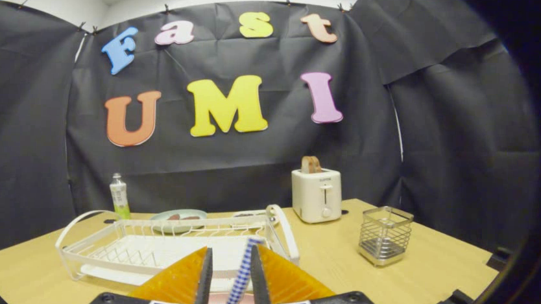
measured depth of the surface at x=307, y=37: 1009mm
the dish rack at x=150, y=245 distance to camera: 368mm
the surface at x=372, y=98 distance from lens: 1015mm
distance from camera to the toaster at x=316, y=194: 576mm
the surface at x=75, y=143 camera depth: 711mm
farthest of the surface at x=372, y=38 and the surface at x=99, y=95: The surface at x=372, y=38
